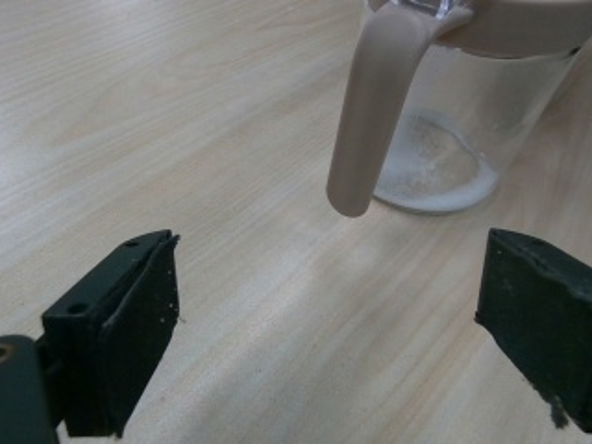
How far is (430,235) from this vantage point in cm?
17.4

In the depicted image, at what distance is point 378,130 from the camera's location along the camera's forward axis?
12.0 centimetres

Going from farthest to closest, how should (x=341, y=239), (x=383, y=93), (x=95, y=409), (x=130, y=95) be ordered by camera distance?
(x=130, y=95) → (x=341, y=239) → (x=383, y=93) → (x=95, y=409)

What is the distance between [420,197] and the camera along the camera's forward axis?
0.176m

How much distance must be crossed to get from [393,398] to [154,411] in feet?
0.245

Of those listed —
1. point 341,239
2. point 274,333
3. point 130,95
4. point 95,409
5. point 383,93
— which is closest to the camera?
point 95,409

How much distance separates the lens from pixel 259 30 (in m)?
0.284

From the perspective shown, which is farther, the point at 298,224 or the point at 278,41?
the point at 278,41

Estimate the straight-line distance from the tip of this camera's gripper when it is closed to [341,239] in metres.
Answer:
0.056

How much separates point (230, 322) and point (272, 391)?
2.8cm

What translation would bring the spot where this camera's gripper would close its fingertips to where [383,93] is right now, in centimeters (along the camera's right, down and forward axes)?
(1.4, -4.4, -0.1)

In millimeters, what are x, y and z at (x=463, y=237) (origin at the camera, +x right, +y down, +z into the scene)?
(73, 7, 174)

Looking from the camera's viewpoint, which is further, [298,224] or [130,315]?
[298,224]

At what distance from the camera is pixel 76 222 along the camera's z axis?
16.6cm

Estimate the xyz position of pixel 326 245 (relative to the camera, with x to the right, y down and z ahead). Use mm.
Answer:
(13, 10, 167)

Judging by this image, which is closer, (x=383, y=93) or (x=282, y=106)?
(x=383, y=93)

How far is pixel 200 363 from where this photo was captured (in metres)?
0.133

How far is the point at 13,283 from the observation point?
0.480 ft

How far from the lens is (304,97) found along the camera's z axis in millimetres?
235

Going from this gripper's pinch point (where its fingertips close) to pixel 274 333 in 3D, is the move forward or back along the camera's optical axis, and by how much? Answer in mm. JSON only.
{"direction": "forward", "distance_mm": 27}

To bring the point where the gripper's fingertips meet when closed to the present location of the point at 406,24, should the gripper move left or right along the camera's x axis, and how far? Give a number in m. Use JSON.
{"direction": "right", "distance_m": 0.018}

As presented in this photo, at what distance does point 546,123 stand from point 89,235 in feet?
0.821

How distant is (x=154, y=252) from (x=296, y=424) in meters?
0.074

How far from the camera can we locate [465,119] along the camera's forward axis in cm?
14.7

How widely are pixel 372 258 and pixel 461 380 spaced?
0.055 meters

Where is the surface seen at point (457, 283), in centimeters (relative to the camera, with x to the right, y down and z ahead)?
(6.4, 2.5, 15.9)

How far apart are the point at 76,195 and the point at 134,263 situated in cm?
11.9
